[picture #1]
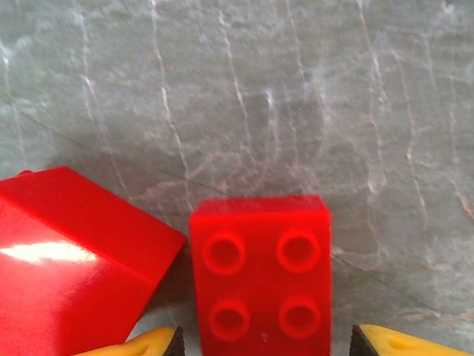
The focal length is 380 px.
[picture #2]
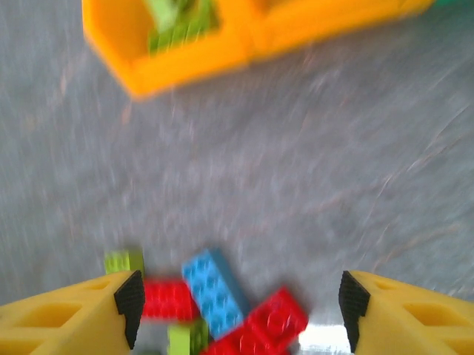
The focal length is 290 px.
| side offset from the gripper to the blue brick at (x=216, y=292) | left: 20 mm |
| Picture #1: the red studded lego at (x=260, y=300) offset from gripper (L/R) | left: 1 mm |
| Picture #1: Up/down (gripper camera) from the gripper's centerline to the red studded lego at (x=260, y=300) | up |
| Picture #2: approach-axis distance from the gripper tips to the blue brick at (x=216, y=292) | 102 mm |
